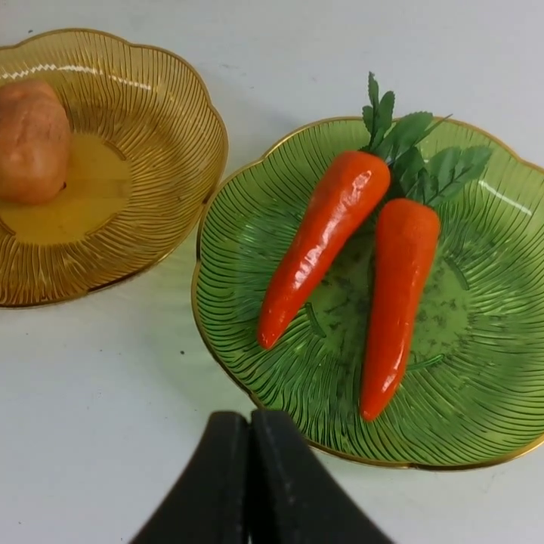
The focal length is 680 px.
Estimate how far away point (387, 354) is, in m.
0.410
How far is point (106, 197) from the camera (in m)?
0.507
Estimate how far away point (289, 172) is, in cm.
49.1
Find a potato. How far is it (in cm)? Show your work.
Position in the image: (21, 131)
Edge pixels: (13, 202), (28, 80)
Apparent span = √((28 − 13)² + (202 − 80)²) = 123 px
Physical span ≈ 9.0 cm
Distance from the camera = focal length × physical span / apparent span = 680 × 9.0 / 123 = 49.8 cm
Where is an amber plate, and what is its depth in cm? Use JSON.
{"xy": [8, 255], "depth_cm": 48.2}
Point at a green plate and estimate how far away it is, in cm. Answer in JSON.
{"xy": [518, 319], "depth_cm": 44.2}
